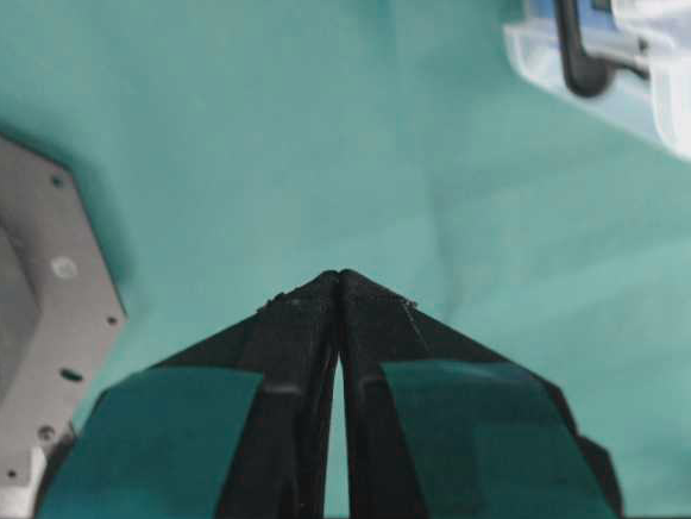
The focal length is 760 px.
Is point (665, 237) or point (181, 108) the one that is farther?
point (665, 237)

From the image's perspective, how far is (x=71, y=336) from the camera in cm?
40.7

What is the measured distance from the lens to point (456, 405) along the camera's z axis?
3.65 inches

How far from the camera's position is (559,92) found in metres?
0.374

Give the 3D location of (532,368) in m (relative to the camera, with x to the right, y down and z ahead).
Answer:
(0.122, 0.071, 0.499)

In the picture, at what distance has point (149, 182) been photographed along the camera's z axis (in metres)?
0.397

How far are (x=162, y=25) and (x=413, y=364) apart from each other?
310mm

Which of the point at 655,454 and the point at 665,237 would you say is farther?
the point at 655,454

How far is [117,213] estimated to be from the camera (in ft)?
1.313

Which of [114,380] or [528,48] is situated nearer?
[528,48]

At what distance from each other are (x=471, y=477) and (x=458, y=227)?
0.367 metres

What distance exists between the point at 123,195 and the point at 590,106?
236 millimetres

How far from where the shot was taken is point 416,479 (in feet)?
0.280

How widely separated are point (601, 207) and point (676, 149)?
193 millimetres

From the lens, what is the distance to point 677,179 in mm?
466

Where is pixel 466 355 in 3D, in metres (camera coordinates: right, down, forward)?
(0.018, 0.014, 0.110)

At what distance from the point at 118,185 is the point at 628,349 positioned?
1.128 ft

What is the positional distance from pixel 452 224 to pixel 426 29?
113 mm

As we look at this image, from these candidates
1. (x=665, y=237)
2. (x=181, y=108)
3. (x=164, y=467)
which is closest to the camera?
(x=164, y=467)

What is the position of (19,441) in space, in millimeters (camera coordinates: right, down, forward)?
(-183, 102, 420)

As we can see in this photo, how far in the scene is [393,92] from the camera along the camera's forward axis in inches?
15.98

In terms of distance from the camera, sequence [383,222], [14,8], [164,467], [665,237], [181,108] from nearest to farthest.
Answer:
[164,467], [14,8], [181,108], [383,222], [665,237]

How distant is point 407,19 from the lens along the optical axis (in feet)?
1.288
